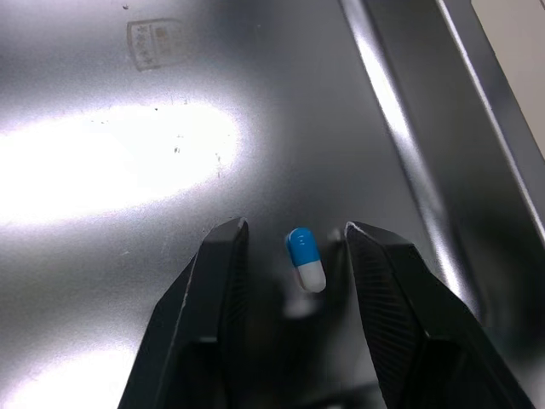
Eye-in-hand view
Input: If you measured the blue-white capsule with a tape, what would you get along its longest side?
Output: 2.0 centimetres
Input: I'm about to grab the small stamp. How wide is it?
Output: 1.8 centimetres
Input: Tell me how far into the scene the small stamp sits, measured from the camera.
Output: 11.4 centimetres
Input: What distance separates the blue-white capsule from the camera?
Output: 10.2 centimetres
